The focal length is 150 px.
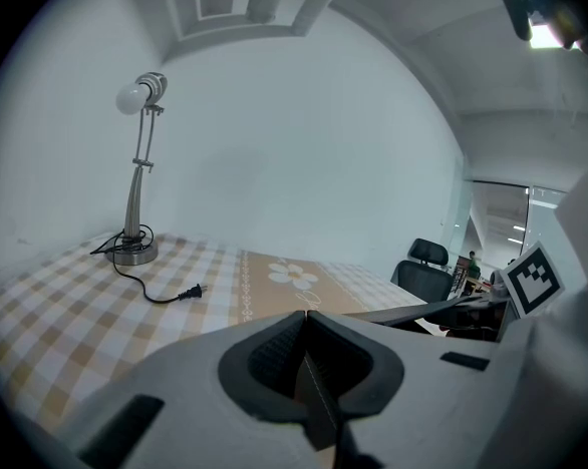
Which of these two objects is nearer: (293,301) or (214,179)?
(293,301)

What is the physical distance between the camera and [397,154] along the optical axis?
0.757 metres

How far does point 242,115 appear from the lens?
47.6cm

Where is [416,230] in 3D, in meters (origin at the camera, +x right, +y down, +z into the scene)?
(0.975, -0.032, 0.989)

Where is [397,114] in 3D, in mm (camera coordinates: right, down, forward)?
(657, -787, 698)

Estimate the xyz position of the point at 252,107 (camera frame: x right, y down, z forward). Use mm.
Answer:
(-167, -491, 479)

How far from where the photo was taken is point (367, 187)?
730mm

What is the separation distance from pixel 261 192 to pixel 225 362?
574mm

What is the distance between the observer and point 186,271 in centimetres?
34.0

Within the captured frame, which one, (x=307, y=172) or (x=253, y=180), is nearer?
(x=253, y=180)

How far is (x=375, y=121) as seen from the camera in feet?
2.162

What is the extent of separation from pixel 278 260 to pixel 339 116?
71.8 centimetres

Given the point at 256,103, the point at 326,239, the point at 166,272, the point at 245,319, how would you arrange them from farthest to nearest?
the point at 326,239 > the point at 256,103 > the point at 166,272 > the point at 245,319

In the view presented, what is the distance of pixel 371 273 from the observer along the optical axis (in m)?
0.727

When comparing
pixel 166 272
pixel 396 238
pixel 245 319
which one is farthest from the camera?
pixel 396 238

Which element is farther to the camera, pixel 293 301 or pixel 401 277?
pixel 401 277

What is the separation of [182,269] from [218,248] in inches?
7.80

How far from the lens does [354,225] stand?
0.755 meters

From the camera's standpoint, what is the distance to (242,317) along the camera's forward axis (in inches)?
10.00

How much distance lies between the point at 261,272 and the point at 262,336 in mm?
408

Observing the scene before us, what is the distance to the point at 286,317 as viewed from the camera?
96 millimetres

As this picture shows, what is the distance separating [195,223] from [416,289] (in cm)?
144.7

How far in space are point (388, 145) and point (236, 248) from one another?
38.70 inches
